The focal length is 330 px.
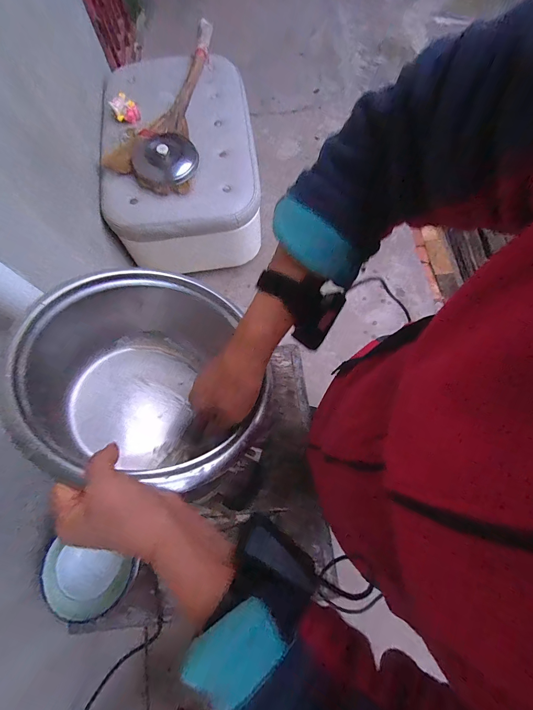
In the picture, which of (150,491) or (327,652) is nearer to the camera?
(327,652)

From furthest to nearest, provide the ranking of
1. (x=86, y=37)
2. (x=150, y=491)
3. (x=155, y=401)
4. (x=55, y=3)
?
(x=86, y=37), (x=55, y=3), (x=155, y=401), (x=150, y=491)

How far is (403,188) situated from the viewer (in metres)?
0.252

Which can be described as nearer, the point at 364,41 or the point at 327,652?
the point at 327,652

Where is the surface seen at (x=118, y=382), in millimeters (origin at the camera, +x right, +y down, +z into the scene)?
(-212, 40, 469)

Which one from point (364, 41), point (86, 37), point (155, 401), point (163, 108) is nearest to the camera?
point (155, 401)

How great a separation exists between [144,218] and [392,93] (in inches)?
44.92

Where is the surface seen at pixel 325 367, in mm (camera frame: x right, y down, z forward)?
(257, 56, 1433)

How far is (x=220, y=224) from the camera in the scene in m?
1.194

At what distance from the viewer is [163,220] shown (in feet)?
3.903

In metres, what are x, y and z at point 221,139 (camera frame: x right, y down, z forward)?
(-0.177, -0.846, 1.285)

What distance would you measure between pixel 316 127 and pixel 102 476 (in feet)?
6.774

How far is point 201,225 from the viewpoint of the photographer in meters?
1.190

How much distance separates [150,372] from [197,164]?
1045 millimetres

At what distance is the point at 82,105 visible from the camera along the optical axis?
122.0 centimetres

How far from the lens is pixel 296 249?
0.305 m

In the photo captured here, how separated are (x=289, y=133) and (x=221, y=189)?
2.889 ft

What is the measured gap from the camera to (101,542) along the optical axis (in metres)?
0.268

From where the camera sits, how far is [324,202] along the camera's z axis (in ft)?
0.923

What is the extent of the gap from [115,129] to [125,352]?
1.301m

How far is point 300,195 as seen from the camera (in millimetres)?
289
